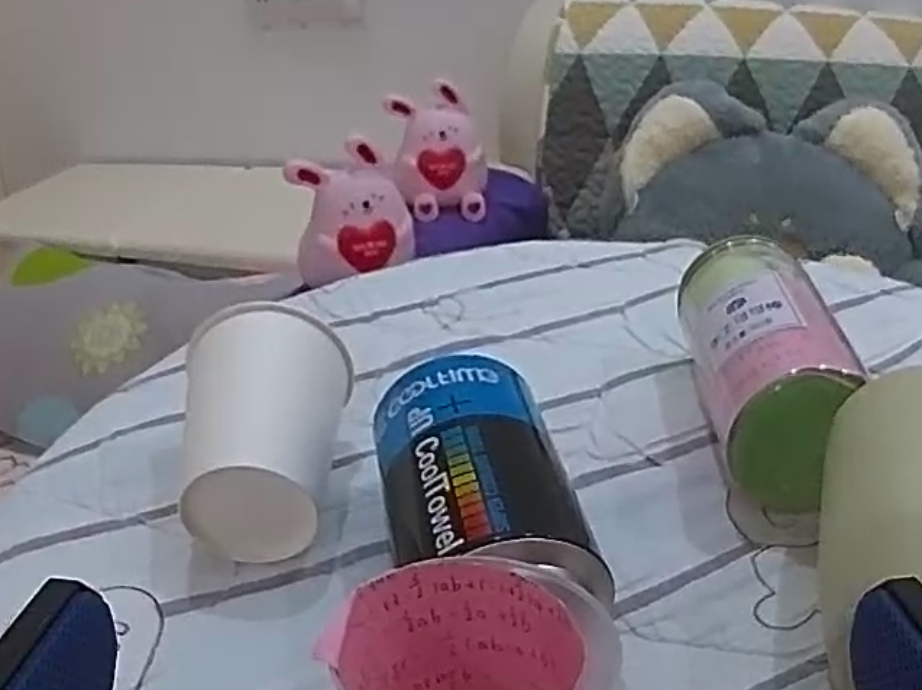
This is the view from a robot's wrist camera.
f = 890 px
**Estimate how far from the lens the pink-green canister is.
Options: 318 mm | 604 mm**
318 mm

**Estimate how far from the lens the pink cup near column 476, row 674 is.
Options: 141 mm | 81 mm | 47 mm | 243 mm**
243 mm

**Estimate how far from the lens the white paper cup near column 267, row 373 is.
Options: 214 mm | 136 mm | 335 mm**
335 mm

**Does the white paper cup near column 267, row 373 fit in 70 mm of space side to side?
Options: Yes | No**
Yes

